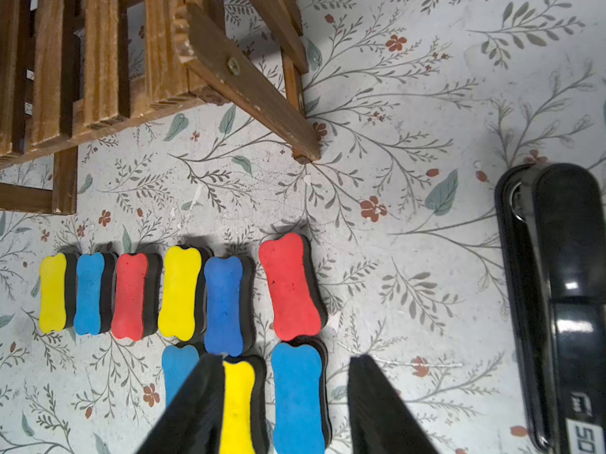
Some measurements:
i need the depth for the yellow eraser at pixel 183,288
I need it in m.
Roughly 0.287 m from the viewpoint.
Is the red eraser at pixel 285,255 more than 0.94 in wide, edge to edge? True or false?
true
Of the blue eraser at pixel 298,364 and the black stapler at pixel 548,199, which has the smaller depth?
The black stapler is in front.
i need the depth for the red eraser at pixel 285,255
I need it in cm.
It's 25.7 cm away.
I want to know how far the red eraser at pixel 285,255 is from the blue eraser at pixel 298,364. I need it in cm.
Looks like 7.3 cm.
